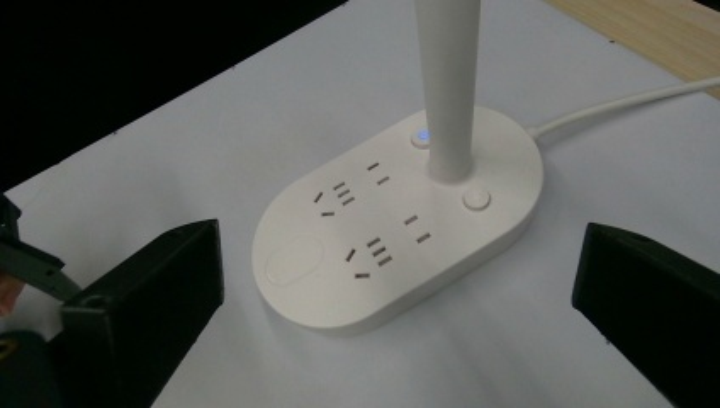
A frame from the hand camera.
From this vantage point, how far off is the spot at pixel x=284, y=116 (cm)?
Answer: 31.3 centimetres
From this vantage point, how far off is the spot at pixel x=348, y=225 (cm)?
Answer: 21.3 centimetres
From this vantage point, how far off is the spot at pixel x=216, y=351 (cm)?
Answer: 22.6 centimetres
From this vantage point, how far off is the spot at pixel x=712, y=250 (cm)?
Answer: 19.2 centimetres
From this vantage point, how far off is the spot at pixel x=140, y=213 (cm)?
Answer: 29.5 centimetres
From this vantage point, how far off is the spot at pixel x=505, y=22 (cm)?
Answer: 30.9 centimetres
